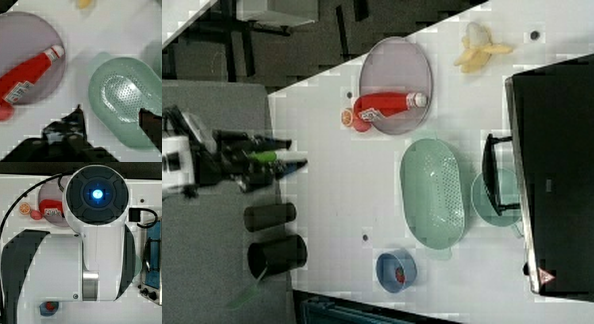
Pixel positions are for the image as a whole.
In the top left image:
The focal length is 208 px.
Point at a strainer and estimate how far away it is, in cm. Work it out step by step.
Position in the image: (132, 101)
Edges: (106, 125), (158, 77)
Span in the image = √((158 − 106)² + (125 − 77)²) = 71 px
Physical span ≈ 17.6 cm
Depth = focal length × physical span ÷ span in the image = 208 × 17.6 ÷ 71 = 51.6 cm
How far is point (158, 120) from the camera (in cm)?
15.1
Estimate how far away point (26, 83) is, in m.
0.52
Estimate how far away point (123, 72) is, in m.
0.54
